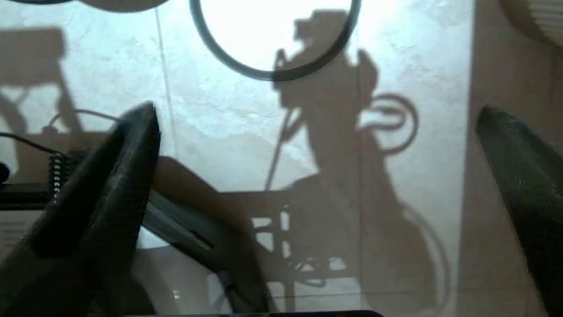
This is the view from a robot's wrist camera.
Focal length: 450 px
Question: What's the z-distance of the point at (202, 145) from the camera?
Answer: 75.0 cm or so.

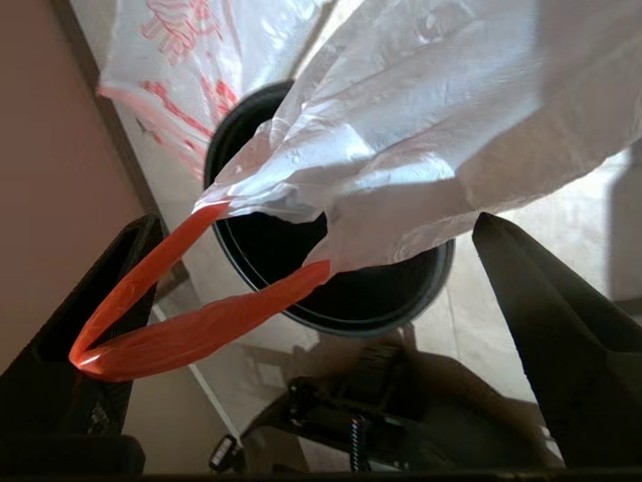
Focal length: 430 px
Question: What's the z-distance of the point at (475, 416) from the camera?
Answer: 75.8 cm or so.

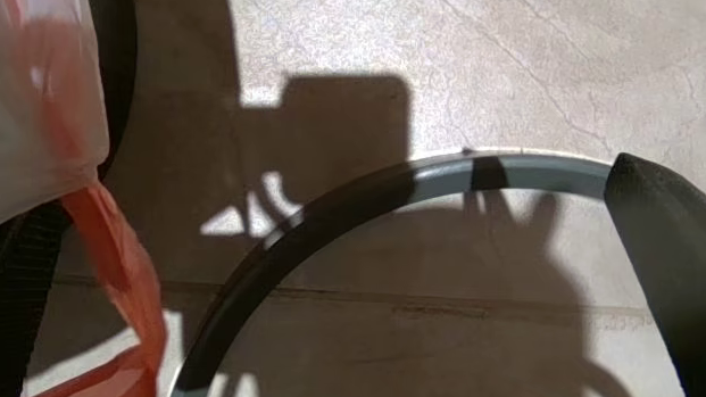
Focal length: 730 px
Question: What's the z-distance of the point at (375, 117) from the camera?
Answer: 26.9 cm or so.

